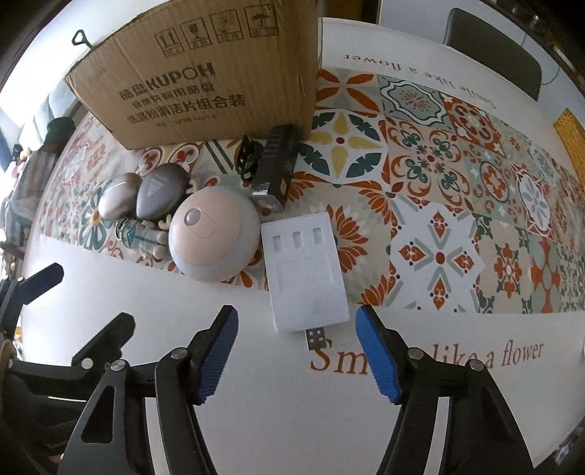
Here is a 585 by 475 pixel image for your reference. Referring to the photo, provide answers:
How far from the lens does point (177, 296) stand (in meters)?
0.16

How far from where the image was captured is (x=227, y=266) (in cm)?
14.1

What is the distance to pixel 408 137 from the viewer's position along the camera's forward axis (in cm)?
18.7

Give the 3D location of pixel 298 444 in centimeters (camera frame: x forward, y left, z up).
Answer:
(12.6, -0.2, -14.8)

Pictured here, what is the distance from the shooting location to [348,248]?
162mm

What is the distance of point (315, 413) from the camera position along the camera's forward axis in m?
0.13

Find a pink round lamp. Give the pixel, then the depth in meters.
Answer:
[212, 238], 0.136 meters

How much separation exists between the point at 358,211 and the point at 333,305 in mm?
76

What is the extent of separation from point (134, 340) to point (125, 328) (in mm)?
82

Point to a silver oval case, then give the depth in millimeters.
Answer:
(119, 201), 165 millimeters

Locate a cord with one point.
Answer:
[244,159]

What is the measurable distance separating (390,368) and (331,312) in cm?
6.8

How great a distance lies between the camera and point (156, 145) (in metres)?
0.20

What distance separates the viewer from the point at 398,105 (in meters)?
0.20

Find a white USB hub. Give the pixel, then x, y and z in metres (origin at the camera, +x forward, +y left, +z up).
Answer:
(305,272), at (0.143, -0.006, -0.013)

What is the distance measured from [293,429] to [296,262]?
12.8cm

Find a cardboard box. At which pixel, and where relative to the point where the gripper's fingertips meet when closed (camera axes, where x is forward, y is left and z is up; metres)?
(205,77), offset (-0.013, 0.066, 0.162)

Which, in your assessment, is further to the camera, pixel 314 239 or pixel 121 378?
pixel 314 239

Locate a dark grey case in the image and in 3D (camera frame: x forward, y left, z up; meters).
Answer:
(161, 191), at (0.158, 0.111, 0.050)

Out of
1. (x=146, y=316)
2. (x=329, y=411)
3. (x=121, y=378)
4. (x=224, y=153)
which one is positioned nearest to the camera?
(x=121, y=378)

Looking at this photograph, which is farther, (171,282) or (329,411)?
(171,282)

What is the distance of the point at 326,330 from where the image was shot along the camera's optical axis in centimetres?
14.9

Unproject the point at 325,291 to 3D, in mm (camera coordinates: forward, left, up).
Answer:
(139, -19, -25)
